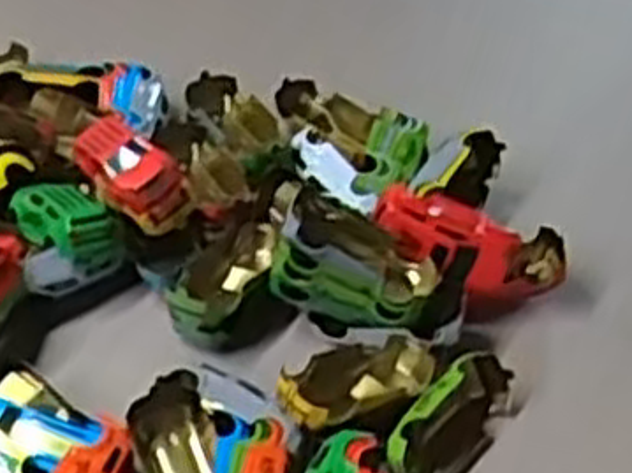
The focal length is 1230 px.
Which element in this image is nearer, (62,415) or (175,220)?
(62,415)

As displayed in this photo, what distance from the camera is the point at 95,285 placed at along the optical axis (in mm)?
520

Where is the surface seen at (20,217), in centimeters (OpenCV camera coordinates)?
(-12.8, -0.8, 53.4)

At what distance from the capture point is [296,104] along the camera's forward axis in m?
0.614

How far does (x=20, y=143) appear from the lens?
594 millimetres

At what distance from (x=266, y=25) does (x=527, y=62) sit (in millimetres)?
187

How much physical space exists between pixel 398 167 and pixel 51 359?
0.564 feet

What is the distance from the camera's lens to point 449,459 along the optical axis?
0.468m

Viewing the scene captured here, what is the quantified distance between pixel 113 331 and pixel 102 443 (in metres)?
0.082

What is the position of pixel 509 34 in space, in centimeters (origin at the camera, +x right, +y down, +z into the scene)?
(12.3, -12.9, 77.7)

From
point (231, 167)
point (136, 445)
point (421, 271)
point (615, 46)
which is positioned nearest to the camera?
point (136, 445)

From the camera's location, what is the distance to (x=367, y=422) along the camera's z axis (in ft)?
1.503

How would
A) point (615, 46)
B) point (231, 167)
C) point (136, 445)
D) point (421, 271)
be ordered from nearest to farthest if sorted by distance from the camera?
point (136, 445) → point (421, 271) → point (231, 167) → point (615, 46)

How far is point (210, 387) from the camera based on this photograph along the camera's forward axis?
0.466m

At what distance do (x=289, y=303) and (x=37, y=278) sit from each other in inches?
4.12

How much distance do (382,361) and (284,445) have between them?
0.065m

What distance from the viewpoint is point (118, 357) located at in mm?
507

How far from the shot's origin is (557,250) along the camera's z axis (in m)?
0.518

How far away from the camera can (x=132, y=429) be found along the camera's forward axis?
17.94 inches

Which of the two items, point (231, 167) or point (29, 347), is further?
point (231, 167)

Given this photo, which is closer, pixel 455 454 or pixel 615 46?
pixel 455 454

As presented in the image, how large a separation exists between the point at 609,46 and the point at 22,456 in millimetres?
488

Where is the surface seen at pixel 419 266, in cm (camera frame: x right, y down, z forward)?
(4.2, 1.2, 49.8)
